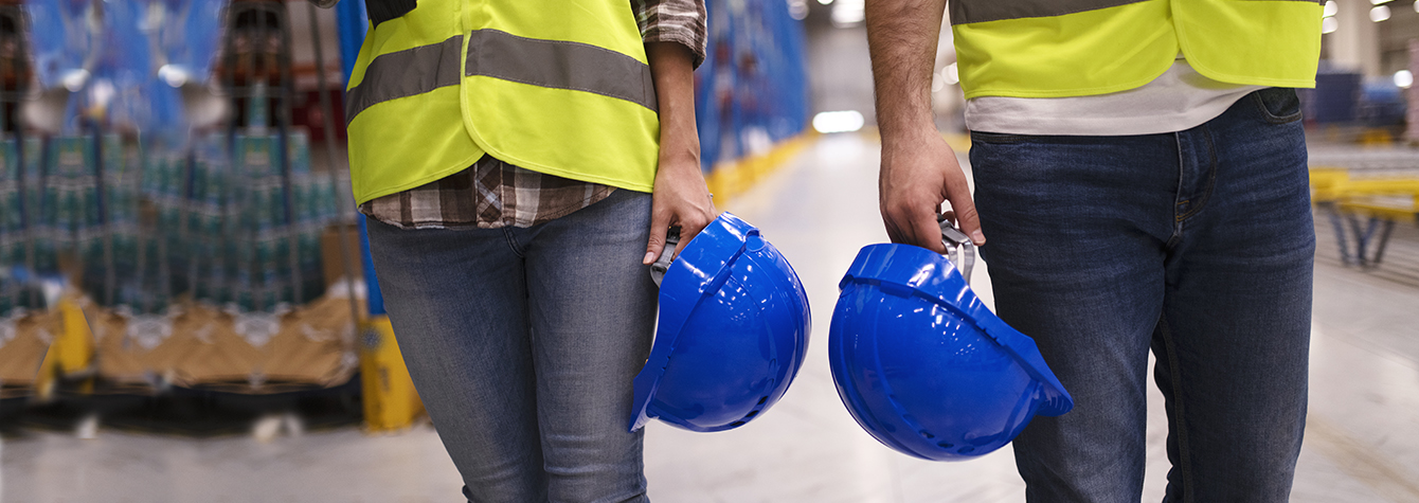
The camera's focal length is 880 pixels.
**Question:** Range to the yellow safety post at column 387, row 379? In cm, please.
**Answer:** 257.7 cm

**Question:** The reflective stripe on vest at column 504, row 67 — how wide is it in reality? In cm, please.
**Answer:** 4.9 cm

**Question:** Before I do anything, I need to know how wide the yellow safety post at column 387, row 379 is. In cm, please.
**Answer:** 14.0 cm

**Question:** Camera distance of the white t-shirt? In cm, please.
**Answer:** 94.4 cm

